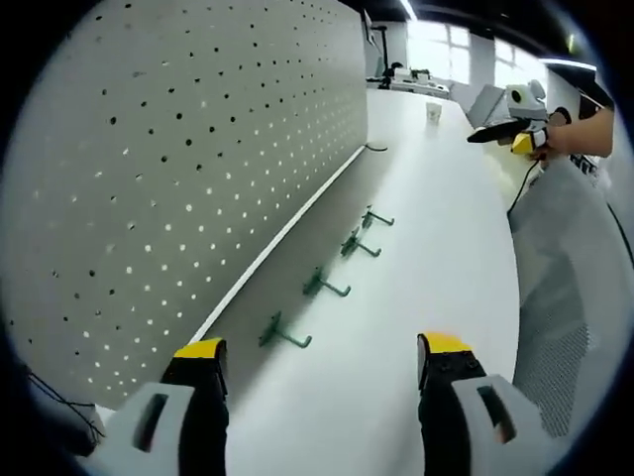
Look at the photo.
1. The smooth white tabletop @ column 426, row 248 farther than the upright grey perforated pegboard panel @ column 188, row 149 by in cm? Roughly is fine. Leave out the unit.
12
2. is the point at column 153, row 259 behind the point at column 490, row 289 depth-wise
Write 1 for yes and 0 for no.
0
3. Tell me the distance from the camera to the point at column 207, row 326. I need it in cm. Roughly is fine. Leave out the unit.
21
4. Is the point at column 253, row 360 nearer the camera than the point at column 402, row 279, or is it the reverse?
point at column 253, row 360
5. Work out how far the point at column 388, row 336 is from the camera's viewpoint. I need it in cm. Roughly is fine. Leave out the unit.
19
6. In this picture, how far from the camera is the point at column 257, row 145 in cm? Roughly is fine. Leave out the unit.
20
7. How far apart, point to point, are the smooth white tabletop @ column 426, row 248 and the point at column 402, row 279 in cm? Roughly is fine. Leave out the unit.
6
